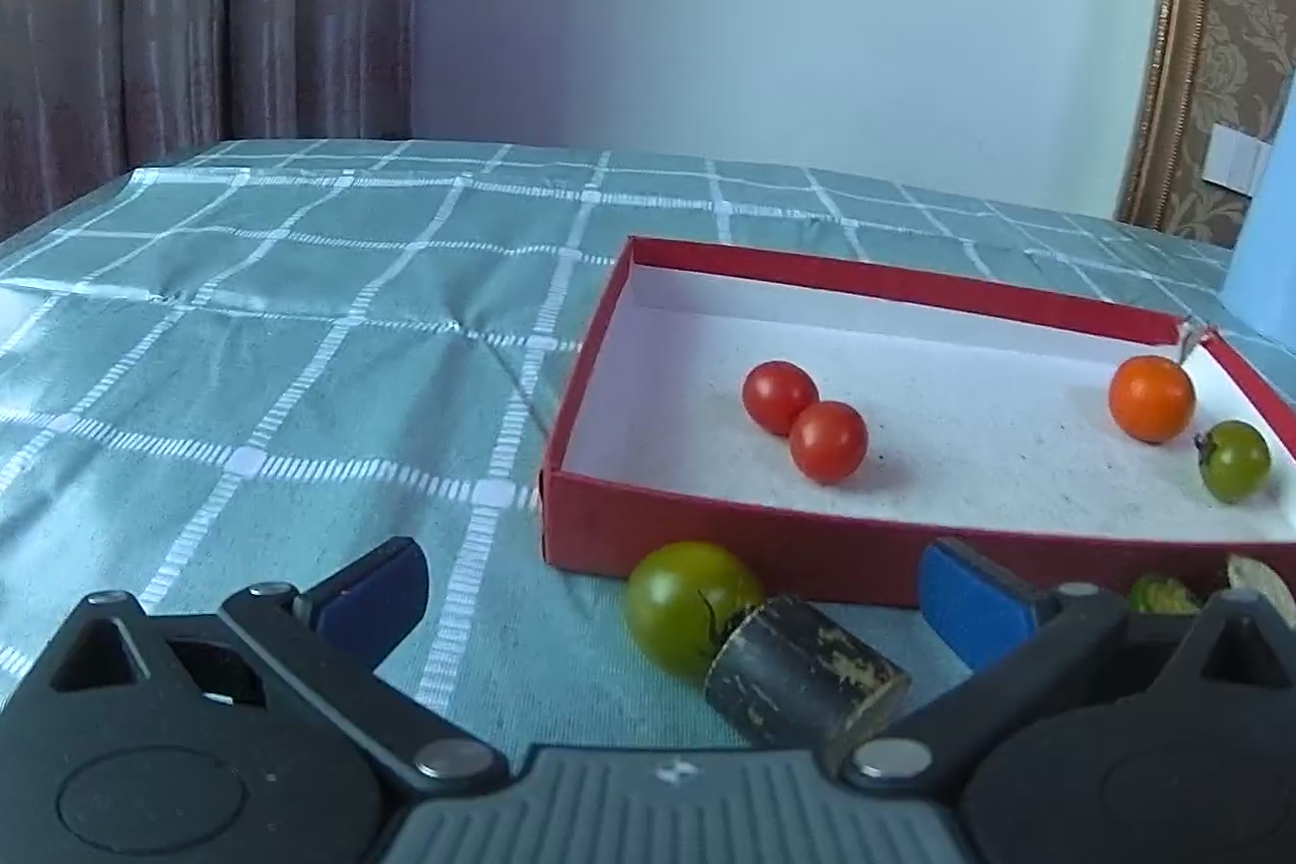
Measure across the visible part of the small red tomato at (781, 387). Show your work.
True span ≈ 2.4 cm
Opposite edges: (754, 419), (799, 367)
Span in pixels = sqrt((799 - 754)^2 + (419 - 367)^2) = 69 px
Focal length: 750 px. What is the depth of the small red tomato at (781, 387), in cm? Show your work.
Depth = focal length * true span / span in pixels = 750 * 2.4 / 69 = 26.1 cm
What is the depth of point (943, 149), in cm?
108.8
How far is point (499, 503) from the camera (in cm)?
22.2
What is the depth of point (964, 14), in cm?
98.7
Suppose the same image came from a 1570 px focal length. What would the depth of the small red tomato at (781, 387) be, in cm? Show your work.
Depth = focal length * true span / span in pixels = 1570 * 2.4 / 69 = 54.6 cm
